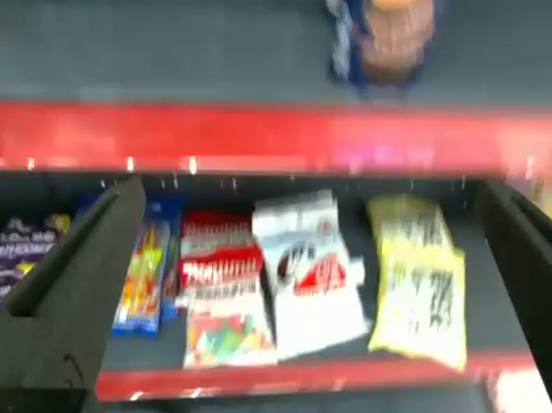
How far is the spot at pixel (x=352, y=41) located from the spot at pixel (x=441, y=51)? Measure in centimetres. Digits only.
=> 11.2
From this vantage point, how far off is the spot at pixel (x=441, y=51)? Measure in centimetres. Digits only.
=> 34.4
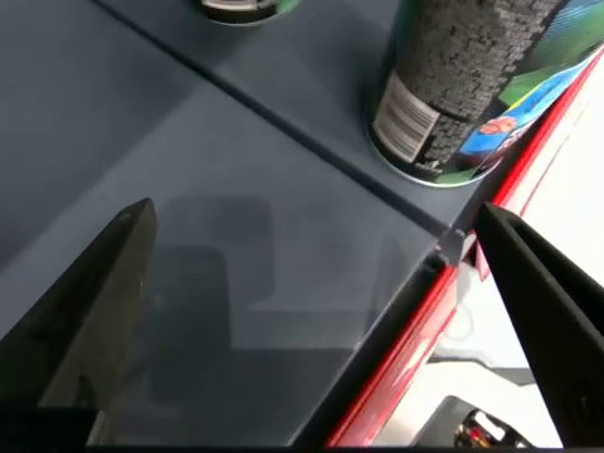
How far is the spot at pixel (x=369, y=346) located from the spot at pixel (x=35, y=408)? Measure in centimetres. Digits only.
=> 12.1
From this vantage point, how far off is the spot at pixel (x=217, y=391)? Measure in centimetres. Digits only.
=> 15.1
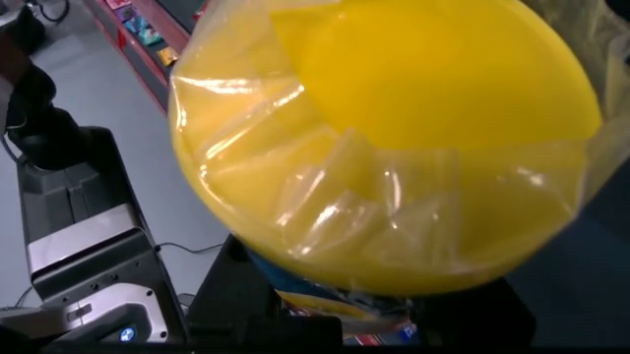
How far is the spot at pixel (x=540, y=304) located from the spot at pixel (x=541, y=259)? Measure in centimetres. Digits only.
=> 3.7
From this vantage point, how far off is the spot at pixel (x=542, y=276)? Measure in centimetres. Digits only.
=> 25.1
